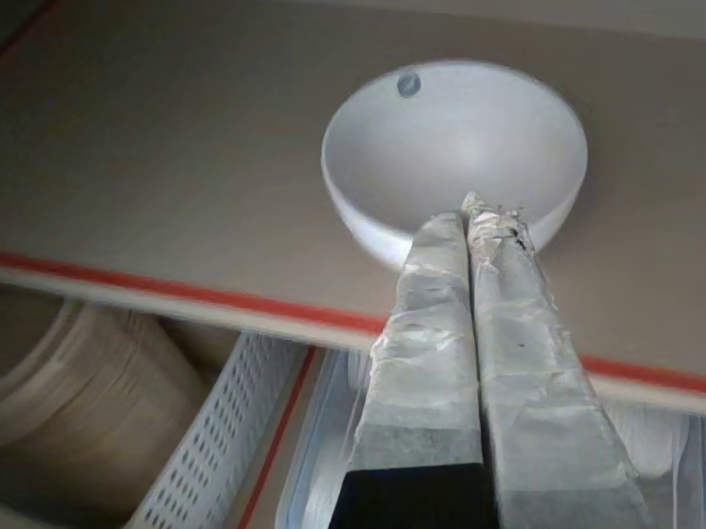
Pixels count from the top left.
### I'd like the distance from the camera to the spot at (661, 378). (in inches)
Approximately 10.3 inches.

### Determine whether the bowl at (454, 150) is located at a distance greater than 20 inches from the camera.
No.

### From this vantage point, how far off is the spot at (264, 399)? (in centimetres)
I'd estimate 61.4 centimetres.

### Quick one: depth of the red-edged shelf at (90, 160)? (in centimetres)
It's 39.5 centimetres away.

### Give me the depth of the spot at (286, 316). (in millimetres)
The camera is 308 millimetres from the spot at (286, 316).

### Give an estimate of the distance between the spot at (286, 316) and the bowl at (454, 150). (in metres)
That's roughly 0.124 metres.

